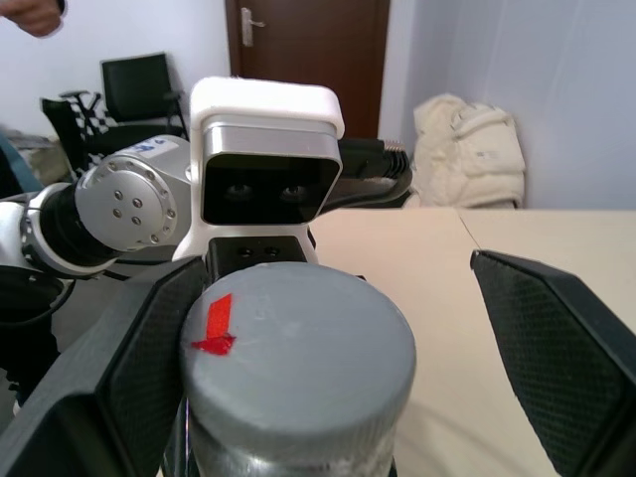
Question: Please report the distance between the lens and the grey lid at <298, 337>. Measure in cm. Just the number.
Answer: 7.4

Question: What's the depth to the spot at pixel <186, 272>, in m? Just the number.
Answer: 0.080

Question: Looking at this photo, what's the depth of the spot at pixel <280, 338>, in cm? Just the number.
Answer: 7.4

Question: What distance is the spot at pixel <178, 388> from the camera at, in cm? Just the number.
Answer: 7.4

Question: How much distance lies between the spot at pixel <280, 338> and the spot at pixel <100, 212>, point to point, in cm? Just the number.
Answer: 19.3

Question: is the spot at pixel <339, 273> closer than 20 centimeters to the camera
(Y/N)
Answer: Y

